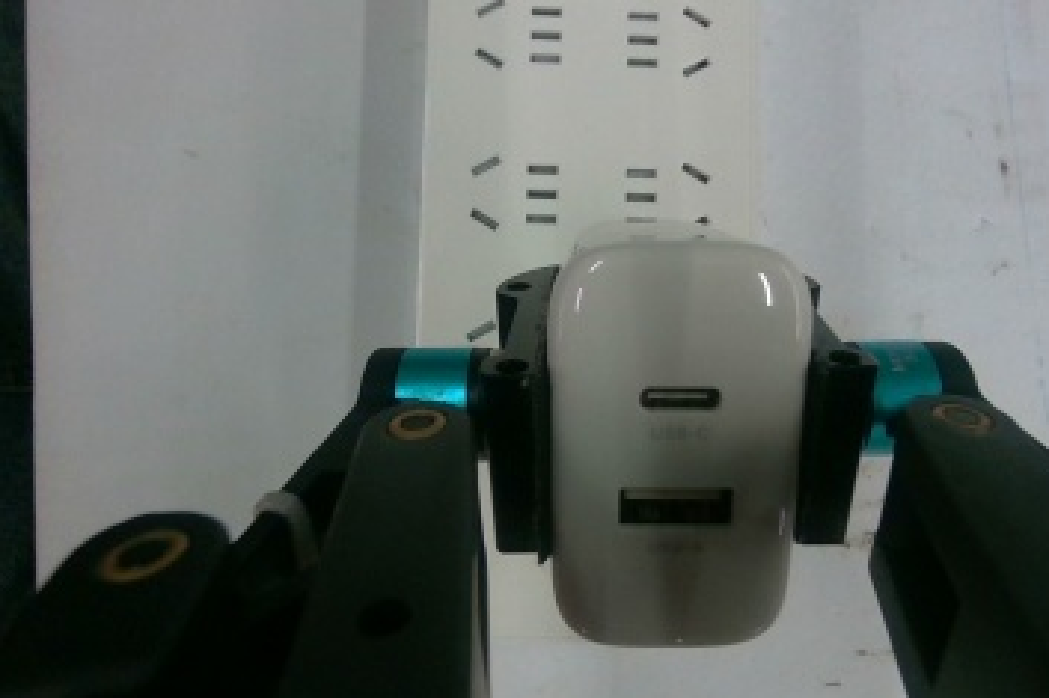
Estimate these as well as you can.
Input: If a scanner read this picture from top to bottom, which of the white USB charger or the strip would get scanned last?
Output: the white USB charger
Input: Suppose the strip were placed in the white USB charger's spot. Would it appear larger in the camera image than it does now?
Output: yes
